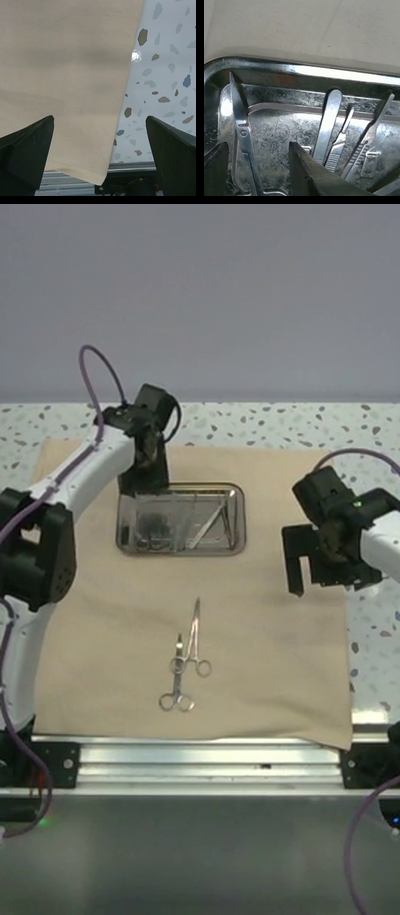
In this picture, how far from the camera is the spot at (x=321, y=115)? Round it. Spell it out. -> seven inches
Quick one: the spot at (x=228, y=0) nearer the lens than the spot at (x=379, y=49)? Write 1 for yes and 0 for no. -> 1
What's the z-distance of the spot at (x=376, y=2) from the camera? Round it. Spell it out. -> seven inches
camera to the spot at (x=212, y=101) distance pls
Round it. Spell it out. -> seven inches
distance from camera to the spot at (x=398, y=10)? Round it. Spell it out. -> seven inches
